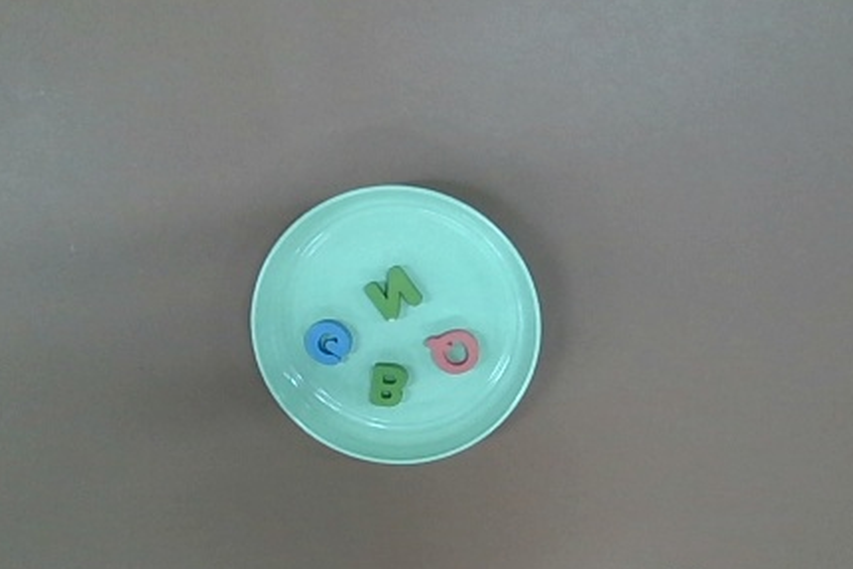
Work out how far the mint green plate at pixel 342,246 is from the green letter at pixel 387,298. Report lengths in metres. 0.048 metres
